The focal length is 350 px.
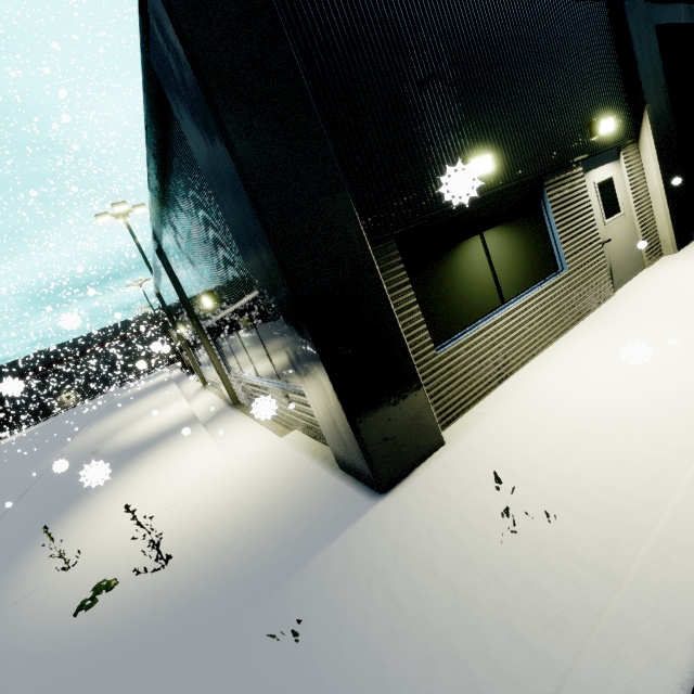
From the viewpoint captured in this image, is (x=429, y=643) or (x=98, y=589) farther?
(x=98, y=589)

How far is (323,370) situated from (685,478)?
2775 mm

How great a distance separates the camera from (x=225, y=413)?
406 inches

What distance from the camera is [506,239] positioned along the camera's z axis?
5035 millimetres

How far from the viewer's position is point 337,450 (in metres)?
4.06

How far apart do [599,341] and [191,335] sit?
13.8m

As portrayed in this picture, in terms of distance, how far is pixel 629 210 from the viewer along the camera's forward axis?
668cm

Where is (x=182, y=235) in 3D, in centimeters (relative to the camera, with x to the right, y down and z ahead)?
(-325, -220, 686)

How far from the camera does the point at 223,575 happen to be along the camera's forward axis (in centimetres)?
332

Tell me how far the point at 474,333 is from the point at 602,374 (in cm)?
146

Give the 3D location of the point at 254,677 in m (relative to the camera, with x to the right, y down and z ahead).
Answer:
(-0.61, 2.16, 2.27)

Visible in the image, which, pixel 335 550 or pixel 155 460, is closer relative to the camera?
pixel 335 550

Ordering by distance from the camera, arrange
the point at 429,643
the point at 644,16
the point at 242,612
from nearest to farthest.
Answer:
the point at 429,643 → the point at 242,612 → the point at 644,16

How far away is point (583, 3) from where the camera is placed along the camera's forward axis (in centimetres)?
596

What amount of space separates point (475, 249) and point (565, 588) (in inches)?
152

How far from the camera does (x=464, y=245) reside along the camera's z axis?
182 inches

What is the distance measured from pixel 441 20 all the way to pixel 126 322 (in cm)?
7645

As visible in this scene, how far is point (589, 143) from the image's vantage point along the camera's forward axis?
234 inches

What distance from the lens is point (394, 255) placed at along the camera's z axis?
3.90 meters

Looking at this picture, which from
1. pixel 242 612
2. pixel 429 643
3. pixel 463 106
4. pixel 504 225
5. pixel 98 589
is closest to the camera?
pixel 429 643

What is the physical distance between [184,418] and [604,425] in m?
11.3

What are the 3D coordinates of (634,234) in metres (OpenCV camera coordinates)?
(5.61, -2.19, 6.76)
